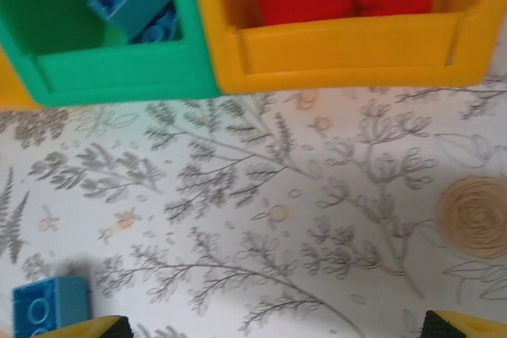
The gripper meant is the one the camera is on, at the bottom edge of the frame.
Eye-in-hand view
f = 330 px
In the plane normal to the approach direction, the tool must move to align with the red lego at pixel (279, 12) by 0.1 in to the right and 3.5 in up.
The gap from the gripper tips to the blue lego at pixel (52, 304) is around 6.0 in.
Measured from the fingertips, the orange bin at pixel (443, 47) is 5.0 in away.
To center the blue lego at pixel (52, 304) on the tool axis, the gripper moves 4.8 in to the left and 2.2 in down.
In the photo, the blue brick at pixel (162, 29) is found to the left of the gripper.
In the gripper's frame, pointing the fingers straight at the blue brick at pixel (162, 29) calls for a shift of 2.6 in to the left and 3.3 in up.
